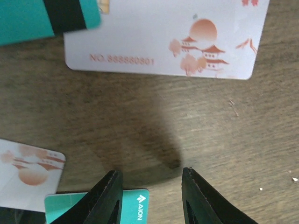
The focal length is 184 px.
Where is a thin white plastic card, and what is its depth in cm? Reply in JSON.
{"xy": [159, 42], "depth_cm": 7.8}
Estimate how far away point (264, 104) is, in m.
0.10
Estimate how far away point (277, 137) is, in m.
0.11
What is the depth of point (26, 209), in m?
0.09
